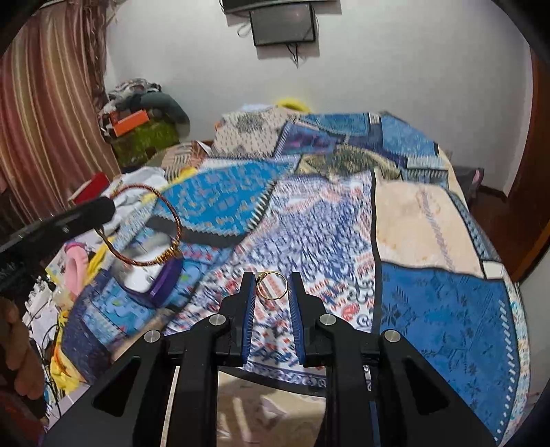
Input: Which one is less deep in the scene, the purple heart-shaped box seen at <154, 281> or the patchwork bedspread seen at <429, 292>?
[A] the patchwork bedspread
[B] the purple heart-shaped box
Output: [A] the patchwork bedspread
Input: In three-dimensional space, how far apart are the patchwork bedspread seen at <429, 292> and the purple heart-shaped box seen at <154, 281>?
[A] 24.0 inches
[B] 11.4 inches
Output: [B] 11.4 inches
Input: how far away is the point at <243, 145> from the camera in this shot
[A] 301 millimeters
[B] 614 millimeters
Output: [B] 614 millimeters
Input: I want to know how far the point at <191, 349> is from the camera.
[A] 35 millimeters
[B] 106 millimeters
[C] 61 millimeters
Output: [C] 61 millimeters
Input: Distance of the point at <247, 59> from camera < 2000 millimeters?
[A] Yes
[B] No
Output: [A] Yes
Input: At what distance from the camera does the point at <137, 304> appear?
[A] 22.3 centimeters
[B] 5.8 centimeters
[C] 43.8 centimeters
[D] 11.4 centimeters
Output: [A] 22.3 centimeters
